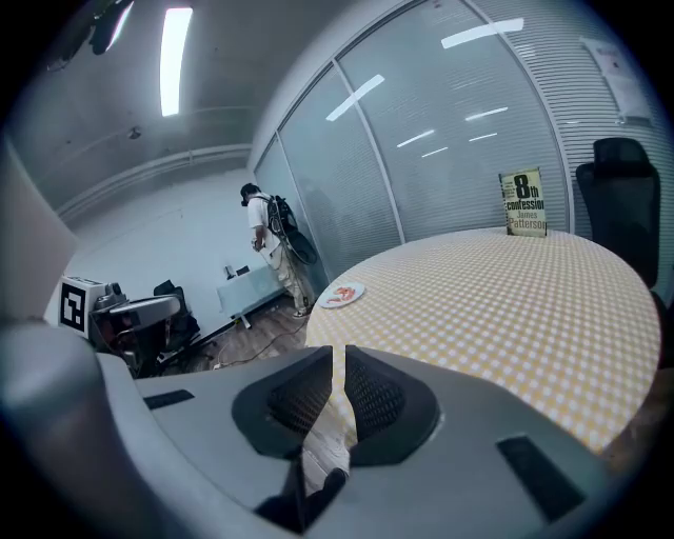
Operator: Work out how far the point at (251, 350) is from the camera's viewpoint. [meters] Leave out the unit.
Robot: 1.603
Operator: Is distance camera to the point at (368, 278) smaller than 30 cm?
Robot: no
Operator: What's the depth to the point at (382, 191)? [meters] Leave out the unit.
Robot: 1.097
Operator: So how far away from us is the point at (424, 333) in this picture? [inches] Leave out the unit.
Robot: 9.9
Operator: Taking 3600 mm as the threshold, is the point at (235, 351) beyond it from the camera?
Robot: no
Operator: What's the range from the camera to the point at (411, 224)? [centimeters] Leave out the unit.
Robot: 106.3
